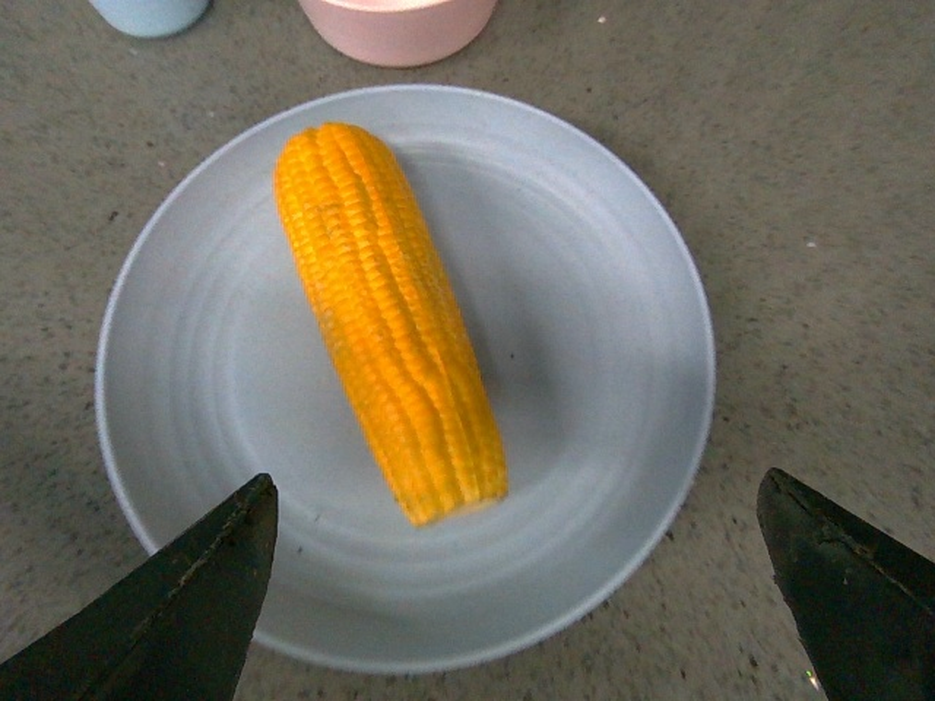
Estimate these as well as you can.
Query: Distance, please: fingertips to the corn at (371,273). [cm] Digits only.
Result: 11.4
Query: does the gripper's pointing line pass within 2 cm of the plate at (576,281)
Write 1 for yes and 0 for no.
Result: 0
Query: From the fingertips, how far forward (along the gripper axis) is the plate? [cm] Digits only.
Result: 14.9
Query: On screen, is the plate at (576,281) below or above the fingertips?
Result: above
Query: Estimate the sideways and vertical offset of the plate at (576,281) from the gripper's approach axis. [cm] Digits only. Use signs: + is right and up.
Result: 3.6, -2.4
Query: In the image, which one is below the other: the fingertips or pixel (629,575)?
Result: pixel (629,575)
